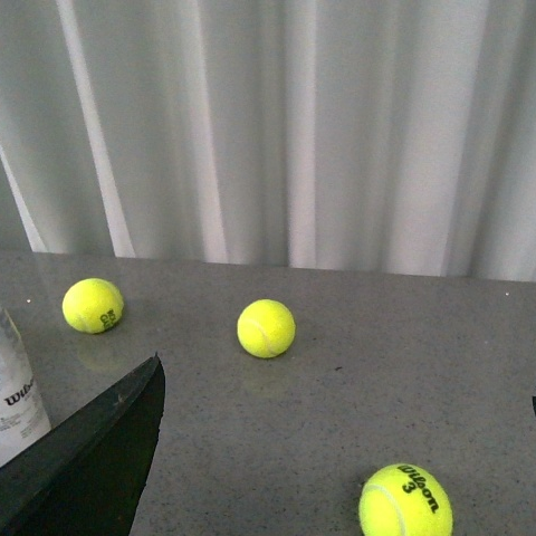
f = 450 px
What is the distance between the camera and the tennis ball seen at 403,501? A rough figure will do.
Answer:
0.31 meters
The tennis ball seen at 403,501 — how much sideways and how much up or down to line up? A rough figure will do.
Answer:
Right 0.06 meters, then down 0.22 meters
